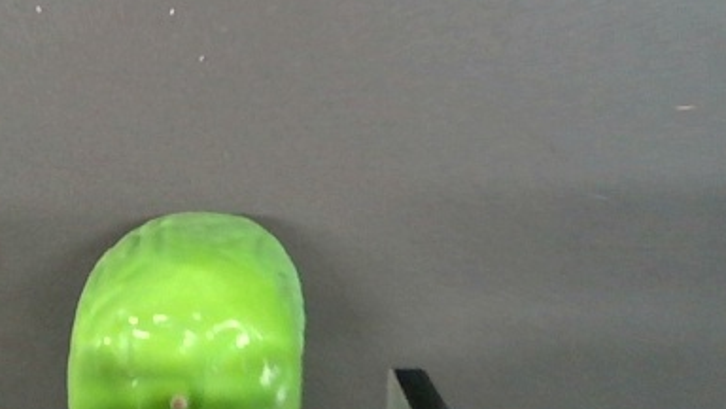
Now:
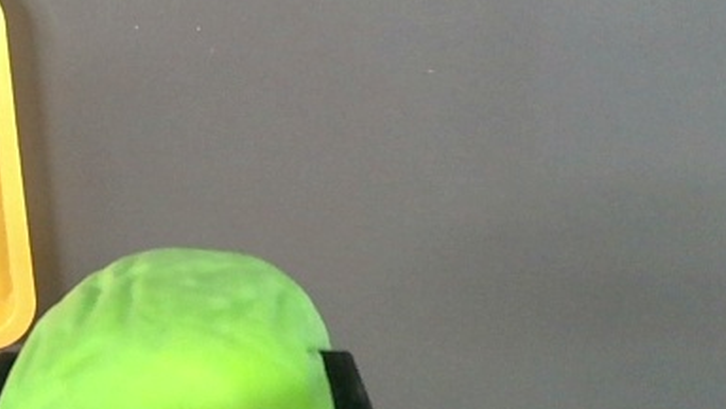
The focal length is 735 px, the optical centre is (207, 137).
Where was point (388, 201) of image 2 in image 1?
[593, 381]
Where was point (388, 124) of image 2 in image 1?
[597, 213]
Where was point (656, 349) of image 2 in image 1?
out of view
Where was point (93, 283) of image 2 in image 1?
moved
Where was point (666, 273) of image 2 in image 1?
out of view
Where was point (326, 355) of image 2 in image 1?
on the gripper
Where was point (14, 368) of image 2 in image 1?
on the gripper
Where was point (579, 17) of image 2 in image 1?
out of view
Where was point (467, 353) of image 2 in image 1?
out of view
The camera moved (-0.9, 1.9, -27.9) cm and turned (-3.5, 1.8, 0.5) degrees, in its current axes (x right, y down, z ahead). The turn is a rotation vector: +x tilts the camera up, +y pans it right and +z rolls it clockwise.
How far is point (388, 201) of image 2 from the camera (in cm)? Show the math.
Same point in image 1: (593, 381)
Lens distortion: small
Without the rotation = (593, 381) rotated by (3.5, -1.8, -0.5) degrees = (559, 326)
Disparity in x = 559 - 388 = 171 px
Pixels from centre = 559 - 207 = 352 px
Depth = (focal length · move right - pixels from centre · move ahead) / disparity = (735 · (-0.9) - 352 · (-27.9)) / 171 = (-661.5 - (-9820.8)) / 171 = 9159.3 / 171 = 53.6 cm
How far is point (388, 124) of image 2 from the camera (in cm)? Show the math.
Same point in image 1: (597, 213)
Lens distortion: small
Without the rotation = (597, 213) rotated by (3.5, -1.8, -0.5) degrees = (567, 164)
Disparity in x = 567 - 388 = 179 px
Pixels from centre = 567 - 207 = 360 px
Depth = (focal length · move right - pixels from centre · move ahead) / disparity = (735 · (-0.9) - 360 · (-27.9)) / 179 = (-661.5 - (-10044)) / 179 = 9382.5 / 179 = 52.4 cm
